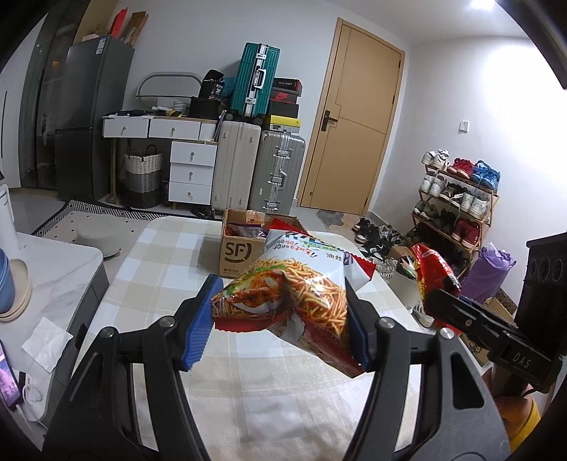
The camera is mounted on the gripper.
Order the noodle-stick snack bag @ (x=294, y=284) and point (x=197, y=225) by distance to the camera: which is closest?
It looks like the noodle-stick snack bag @ (x=294, y=284) is nearer.
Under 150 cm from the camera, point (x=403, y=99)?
No
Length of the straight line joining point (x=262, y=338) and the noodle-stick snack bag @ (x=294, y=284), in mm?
Around 326 mm, point to point.
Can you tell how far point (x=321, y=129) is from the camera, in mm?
About 2237 mm from the camera.
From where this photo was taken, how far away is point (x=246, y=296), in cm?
9.3 cm, roughly.
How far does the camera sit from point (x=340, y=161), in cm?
Maybe 245.3 cm.
